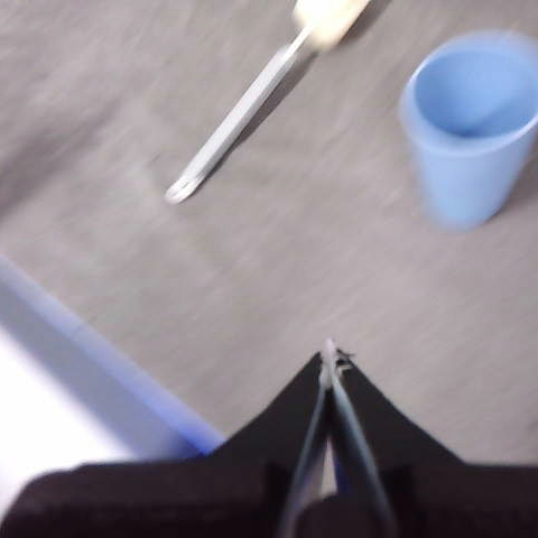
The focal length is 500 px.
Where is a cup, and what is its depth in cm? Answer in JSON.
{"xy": [476, 100], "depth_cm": 34.3}
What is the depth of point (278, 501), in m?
0.065
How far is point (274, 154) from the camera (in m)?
0.452
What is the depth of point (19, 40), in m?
0.594
